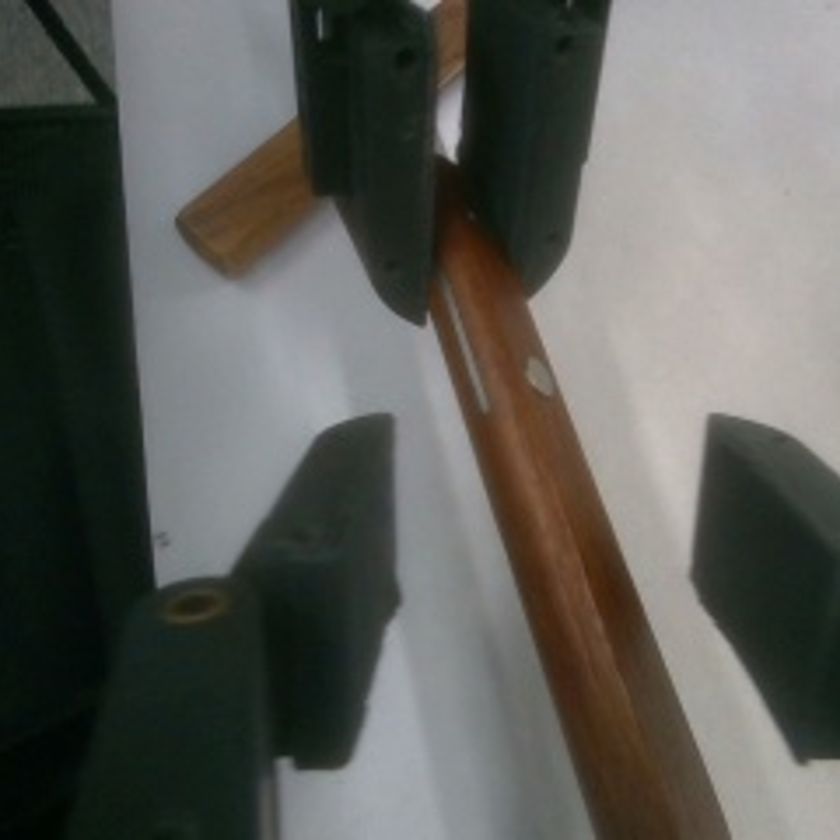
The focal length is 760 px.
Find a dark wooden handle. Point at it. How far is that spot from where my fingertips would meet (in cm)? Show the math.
Where the fingertips would meet: at (538, 464), depth ≈ 11.2 cm
Dark wooden handle: at (635, 761), depth ≈ 8.1 cm
Ahead = object depth − fingertip depth = 8.1 − 11.2 = -3.1 cm
Right of the fingertips ≈ 0.8 cm
Down from the fingertips ≈ 3.0 cm
Total distance = √(ahead² + right² + down²) = √((-3.1)² + 0.8² + 3.0²) = 4.4 cm
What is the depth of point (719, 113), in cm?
17.6
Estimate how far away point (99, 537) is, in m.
0.176
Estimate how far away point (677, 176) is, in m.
0.170
